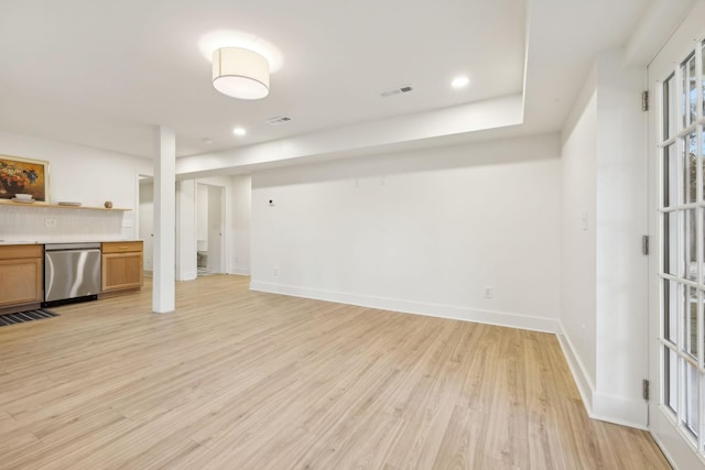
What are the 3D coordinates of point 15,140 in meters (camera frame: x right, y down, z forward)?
(-4.89, -1.38, 4.28)

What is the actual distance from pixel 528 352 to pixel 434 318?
3.94ft

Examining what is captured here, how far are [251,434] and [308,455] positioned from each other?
363 millimetres

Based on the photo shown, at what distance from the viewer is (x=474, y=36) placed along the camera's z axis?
2117 mm

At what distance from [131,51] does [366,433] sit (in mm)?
3183

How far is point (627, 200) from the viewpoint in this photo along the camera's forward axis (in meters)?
1.74

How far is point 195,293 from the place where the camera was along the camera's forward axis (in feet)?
17.0

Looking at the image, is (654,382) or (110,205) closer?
(654,382)

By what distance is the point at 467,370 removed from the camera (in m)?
2.38

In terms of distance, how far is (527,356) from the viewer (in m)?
2.65

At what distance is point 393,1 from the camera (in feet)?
5.86

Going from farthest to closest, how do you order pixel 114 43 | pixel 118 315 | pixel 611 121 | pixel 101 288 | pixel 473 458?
1. pixel 101 288
2. pixel 118 315
3. pixel 114 43
4. pixel 611 121
5. pixel 473 458

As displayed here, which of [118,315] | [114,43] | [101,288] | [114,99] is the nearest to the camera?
[114,43]

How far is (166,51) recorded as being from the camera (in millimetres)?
2301

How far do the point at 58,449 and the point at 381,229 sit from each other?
3.58 meters

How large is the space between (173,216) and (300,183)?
6.35 ft

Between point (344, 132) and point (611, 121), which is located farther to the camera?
point (344, 132)

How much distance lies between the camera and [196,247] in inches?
277

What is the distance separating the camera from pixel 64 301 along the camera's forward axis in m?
4.39

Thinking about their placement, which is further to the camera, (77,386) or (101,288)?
(101,288)

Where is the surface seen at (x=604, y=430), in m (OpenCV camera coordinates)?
(1.41, 1.10, 1.65)

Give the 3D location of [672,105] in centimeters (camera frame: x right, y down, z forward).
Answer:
(164, -66, 151)

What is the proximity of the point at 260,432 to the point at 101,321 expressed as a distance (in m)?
3.14
